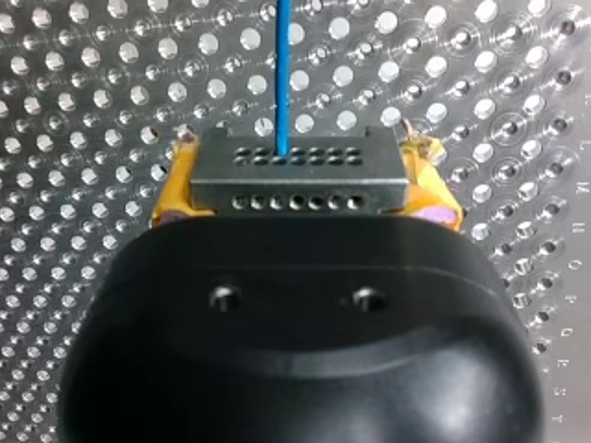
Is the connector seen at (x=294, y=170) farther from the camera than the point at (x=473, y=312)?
Yes.
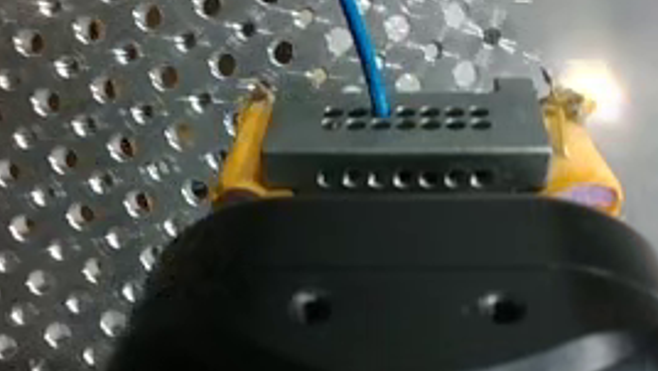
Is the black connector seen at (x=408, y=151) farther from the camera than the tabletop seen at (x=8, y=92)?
No.
